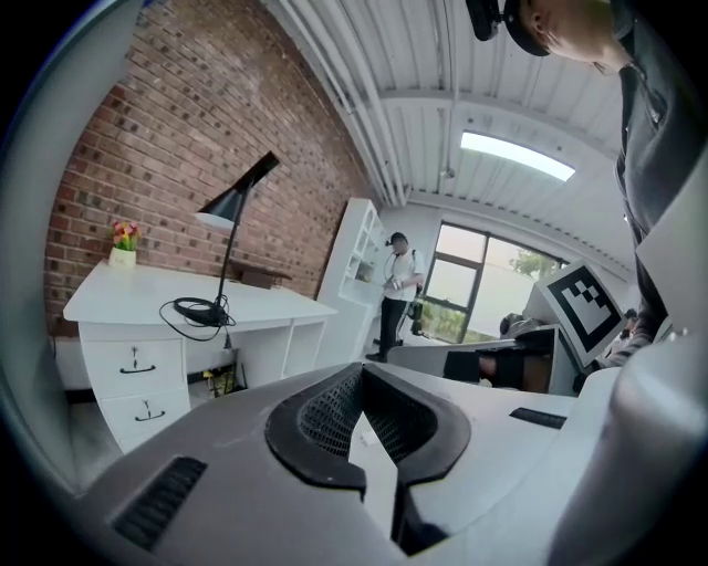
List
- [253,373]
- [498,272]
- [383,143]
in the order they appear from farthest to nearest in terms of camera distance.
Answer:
[498,272] → [383,143] → [253,373]

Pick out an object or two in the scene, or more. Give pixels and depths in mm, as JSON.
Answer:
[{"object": "lamp", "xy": [227, 208], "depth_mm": 374}]

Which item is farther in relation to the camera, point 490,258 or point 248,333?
point 490,258

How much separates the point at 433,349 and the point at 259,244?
1.28m

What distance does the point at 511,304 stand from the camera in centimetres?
237.2

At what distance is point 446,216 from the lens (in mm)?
2688

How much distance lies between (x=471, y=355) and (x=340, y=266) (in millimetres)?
1742

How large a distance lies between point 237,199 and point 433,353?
568 mm

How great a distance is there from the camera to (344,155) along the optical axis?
1581mm

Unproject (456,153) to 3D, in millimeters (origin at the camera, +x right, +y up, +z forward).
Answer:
(1121, 1497, 1473)

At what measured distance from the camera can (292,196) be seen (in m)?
1.21

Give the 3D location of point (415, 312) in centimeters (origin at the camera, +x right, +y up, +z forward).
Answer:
(89.4, -45.7, 253.7)

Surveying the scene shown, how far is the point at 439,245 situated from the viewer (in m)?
2.87

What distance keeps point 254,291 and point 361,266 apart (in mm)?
1548

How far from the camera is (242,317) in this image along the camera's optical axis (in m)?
0.51

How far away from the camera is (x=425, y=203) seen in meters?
2.66

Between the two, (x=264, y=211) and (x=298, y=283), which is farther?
(x=298, y=283)

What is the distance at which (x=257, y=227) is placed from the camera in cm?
102.9
